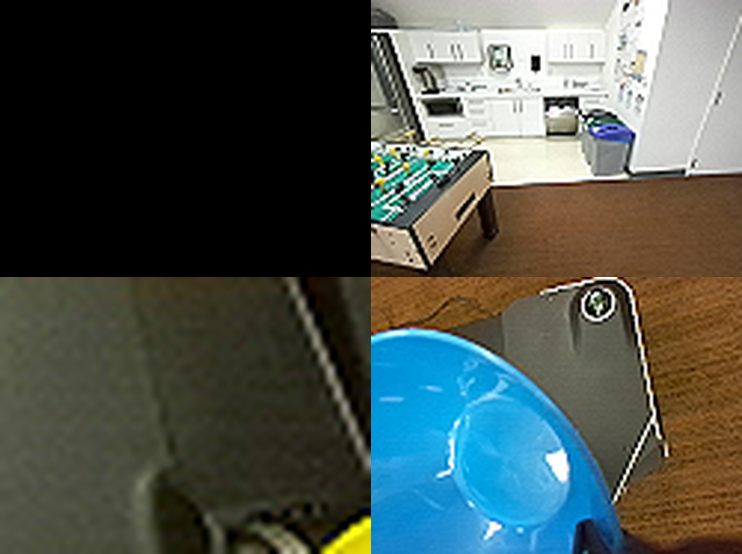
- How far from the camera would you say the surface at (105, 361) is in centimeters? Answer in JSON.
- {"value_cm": 47.6}
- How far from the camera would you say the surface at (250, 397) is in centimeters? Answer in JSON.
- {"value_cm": 53.5}
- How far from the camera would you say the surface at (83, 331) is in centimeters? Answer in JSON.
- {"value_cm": 47.6}
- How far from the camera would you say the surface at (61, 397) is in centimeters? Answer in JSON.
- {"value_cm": 45.1}
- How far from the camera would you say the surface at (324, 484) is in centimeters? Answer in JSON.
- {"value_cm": 51.2}
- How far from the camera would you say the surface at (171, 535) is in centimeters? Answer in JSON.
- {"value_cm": 43.4}
